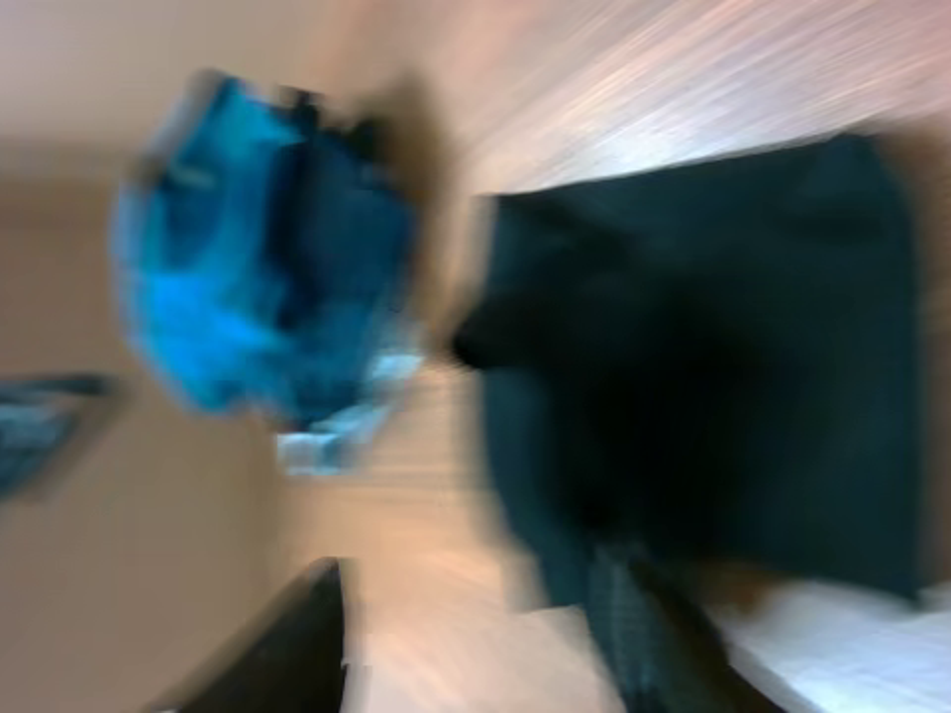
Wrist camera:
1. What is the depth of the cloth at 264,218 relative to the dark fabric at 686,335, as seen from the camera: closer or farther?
farther
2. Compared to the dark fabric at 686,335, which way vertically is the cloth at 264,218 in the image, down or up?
up
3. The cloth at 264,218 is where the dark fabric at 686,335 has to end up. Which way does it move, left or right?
left
